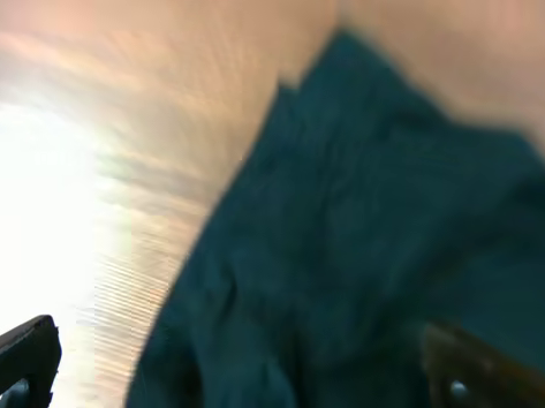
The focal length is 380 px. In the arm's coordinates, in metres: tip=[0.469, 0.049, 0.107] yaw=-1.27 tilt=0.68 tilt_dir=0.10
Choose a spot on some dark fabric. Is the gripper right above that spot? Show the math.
Dark fabric: at (396, 220)
Spot straight below the gripper: (205, 306)
Error right in the image ≈ 0.122 m
Error up in the image ≈ 0.053 m
Image right, in the arm's axes = (cos(yaw), sin(yaw)) = (cos(-1.27), sin(-1.27)) = (0.296, -0.955)
Image up, in the arm's axes = (-sin(yaw), cos(yaw)) = (0.955, 0.296)
Move = error right × image right + error up × image up = 0.122 × (0.296, -0.955) + 0.053 × (0.955, 0.296) = (0.087, -0.101) m
New position = tip + move = (0.469, 0.049) + (0.087, -0.101) = (0.556, -0.052) m
Length of the move = √(0.087² + (-0.101)²) = 0.133 m
Lined up (within 0.02 m)? 0.133 ≥ 0.02, so no
